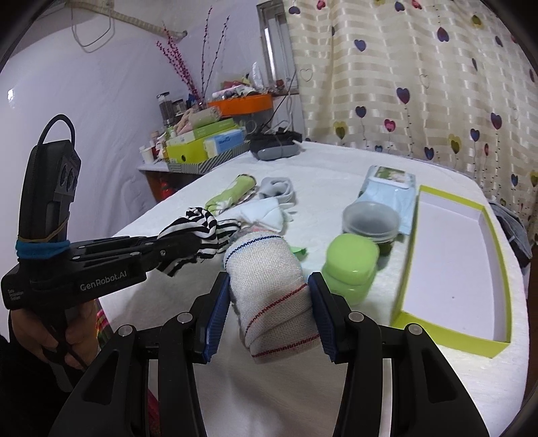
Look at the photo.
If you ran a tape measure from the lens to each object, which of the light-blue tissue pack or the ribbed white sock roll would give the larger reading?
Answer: the light-blue tissue pack
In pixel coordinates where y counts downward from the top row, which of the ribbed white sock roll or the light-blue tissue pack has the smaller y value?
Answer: the light-blue tissue pack
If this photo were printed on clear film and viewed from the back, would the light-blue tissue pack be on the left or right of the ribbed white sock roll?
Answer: left
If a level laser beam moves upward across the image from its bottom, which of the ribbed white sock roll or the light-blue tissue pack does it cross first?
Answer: the ribbed white sock roll
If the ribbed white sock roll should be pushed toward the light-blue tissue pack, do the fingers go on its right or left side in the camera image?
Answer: left
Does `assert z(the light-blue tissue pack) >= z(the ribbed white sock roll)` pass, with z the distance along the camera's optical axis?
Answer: yes
